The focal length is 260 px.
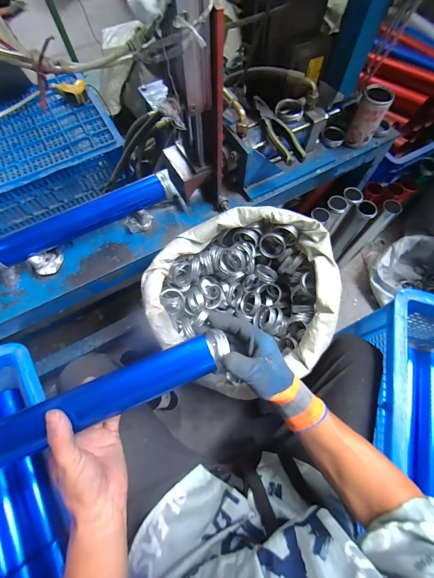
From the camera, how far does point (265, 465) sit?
18.42 inches

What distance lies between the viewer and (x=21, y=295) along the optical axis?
0.497 metres

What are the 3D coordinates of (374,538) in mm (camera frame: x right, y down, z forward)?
(176, 280, 286)

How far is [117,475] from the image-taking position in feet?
0.994

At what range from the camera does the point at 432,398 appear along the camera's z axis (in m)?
0.648

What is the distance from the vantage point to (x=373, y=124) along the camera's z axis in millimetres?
589

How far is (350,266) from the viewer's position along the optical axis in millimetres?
1035

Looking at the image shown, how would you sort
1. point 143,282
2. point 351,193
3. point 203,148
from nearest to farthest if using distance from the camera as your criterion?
point 203,148 < point 143,282 < point 351,193

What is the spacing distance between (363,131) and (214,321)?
0.599m

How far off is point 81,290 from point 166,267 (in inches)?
7.33

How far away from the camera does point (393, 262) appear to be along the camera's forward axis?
36.94 inches

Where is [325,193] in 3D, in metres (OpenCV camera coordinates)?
(0.386, -0.339, 0.914)

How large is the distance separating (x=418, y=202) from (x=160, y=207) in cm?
101.7

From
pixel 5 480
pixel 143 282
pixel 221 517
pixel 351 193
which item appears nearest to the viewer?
pixel 221 517

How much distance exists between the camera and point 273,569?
253 mm

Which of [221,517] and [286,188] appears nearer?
[221,517]

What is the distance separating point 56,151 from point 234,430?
1056 mm

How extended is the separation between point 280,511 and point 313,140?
0.725 m

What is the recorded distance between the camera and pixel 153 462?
1.519 ft

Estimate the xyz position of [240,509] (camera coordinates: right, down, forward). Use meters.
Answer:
(0.035, 0.328, 0.381)

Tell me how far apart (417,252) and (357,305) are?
313mm

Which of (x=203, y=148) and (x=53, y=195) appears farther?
(x=53, y=195)

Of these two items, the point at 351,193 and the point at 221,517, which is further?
the point at 351,193
